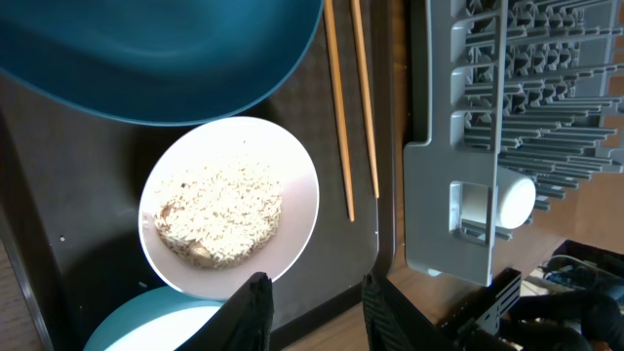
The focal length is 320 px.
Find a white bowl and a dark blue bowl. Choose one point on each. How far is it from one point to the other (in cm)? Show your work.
White bowl: pixel (237, 136), depth ≈ 20.9 cm
Dark blue bowl: pixel (157, 62), depth ≈ 20.0 cm
Difference across the image ≈ 6.7 cm
Depth difference = 20.9 − 20.0 = 0.9 cm
Distance = √(difference across the image² + depth difference²) = √(6.7² + 0.9²) = 6.8 cm
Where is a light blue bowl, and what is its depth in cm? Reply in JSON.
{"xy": [154, 322], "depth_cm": 16.8}
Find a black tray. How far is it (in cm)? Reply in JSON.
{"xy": [79, 157], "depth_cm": 18.6}
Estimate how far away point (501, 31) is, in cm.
25.5
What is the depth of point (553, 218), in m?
0.70
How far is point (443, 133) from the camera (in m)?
0.32
